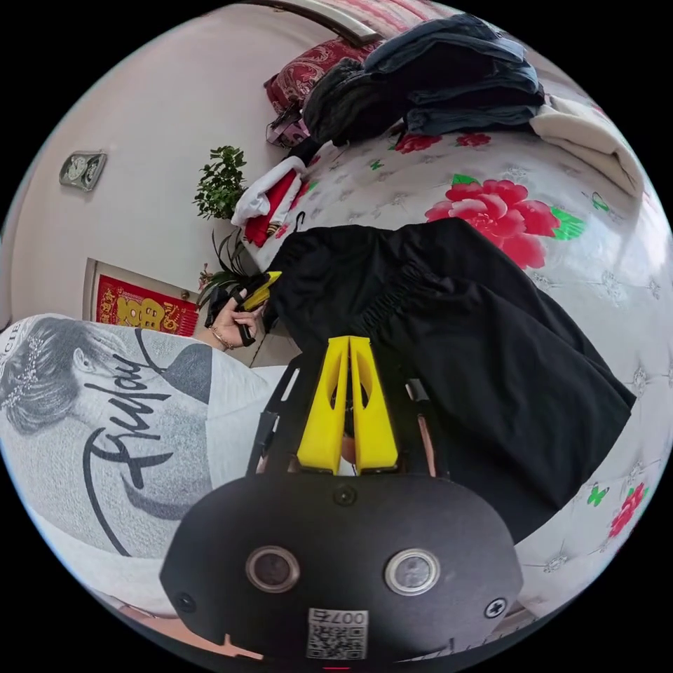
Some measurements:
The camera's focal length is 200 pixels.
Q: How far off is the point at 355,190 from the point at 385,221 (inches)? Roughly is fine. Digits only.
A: 8
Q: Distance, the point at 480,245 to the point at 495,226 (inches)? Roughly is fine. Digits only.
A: 2
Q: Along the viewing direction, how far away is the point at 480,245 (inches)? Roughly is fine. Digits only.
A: 8
